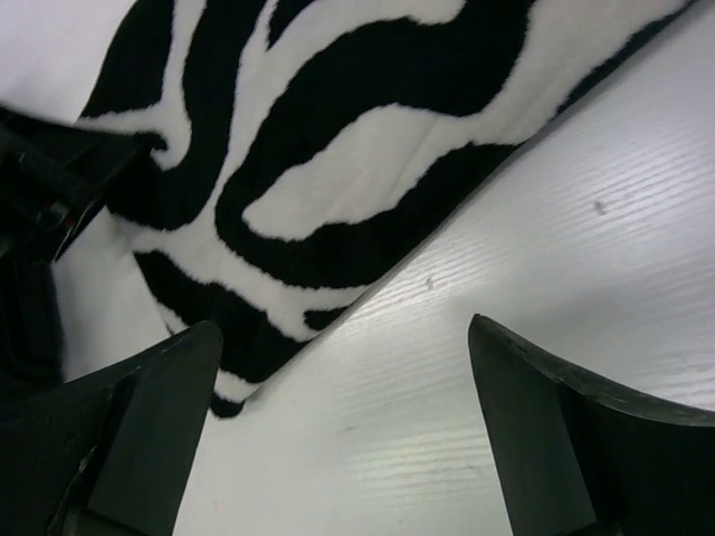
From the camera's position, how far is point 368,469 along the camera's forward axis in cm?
26.9

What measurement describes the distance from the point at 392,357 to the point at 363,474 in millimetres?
77

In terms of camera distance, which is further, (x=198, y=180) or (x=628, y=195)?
(x=198, y=180)

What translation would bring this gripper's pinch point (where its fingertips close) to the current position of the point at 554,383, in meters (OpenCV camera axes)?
(0.044, 0.003, -0.061)

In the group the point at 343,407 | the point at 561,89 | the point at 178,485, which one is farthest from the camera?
the point at 343,407

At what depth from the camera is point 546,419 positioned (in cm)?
8.9

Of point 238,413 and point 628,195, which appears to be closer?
point 628,195

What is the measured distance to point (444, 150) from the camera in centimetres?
21.4

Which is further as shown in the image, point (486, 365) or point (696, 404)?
point (696, 404)

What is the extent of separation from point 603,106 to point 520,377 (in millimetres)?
166

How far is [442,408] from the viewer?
0.806 ft

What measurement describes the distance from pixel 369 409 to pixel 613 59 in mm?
217

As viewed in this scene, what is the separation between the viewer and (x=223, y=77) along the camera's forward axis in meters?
0.28

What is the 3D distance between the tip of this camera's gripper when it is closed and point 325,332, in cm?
13.5

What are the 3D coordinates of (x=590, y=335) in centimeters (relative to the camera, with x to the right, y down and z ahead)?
(11.1, 3.1, 21.1)

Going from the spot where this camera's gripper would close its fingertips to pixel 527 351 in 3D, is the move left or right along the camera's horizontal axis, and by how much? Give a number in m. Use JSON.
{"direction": "right", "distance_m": 0.047}

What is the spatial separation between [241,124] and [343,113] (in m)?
0.07

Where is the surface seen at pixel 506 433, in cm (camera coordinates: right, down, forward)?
(3.8, 4.2, 11.4)

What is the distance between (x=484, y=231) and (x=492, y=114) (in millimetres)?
60

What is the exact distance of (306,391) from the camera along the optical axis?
29.0 cm

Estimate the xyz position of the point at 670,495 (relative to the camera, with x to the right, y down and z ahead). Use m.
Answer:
(0.040, 0.029, 0.056)

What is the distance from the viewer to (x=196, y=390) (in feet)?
0.41

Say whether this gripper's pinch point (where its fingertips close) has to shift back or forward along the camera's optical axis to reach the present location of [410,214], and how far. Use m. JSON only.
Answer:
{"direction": "forward", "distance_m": 0.081}

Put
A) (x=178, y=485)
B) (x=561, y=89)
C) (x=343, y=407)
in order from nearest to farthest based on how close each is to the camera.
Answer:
1. (x=178, y=485)
2. (x=561, y=89)
3. (x=343, y=407)

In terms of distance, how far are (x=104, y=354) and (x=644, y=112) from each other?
0.45 metres

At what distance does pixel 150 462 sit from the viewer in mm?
100

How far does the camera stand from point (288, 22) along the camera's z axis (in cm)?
25.6
